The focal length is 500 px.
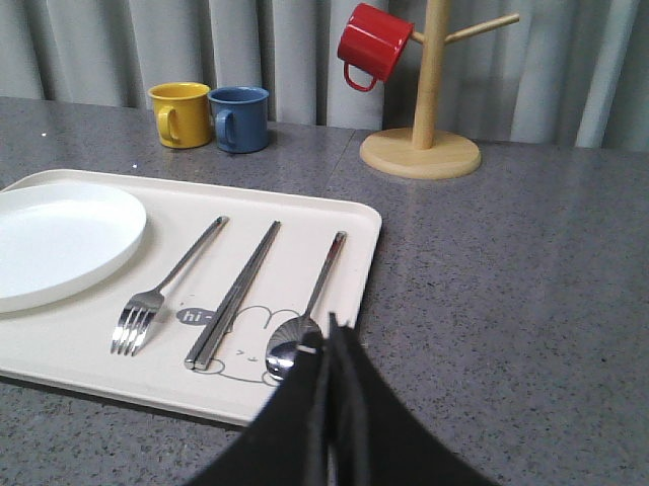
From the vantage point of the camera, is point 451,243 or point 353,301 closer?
point 353,301

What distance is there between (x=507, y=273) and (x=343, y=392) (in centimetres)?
35.7

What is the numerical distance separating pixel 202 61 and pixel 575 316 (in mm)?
622

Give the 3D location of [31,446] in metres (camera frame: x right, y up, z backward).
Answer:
(-0.155, -0.115, -0.270)

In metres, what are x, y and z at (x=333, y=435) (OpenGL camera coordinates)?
(0.002, -0.039, -0.095)

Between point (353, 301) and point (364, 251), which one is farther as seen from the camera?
point (364, 251)

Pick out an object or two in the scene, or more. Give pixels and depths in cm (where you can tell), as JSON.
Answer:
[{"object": "spoon", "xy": [305, 335]}, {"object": "rabbit drawing", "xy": [244, 349], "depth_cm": 33.2}]

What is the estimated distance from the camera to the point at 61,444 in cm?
27.0

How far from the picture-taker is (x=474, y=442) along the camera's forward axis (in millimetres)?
274

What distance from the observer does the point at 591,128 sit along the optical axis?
2.143 feet

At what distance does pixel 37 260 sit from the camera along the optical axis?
41.2 cm

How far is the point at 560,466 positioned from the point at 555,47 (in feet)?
1.708

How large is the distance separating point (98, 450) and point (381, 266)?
242 mm

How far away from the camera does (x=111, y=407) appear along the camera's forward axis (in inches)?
11.47

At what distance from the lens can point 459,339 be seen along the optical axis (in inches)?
13.50

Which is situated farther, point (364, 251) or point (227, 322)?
point (364, 251)

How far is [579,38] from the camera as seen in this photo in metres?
0.621

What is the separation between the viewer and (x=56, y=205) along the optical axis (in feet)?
1.609
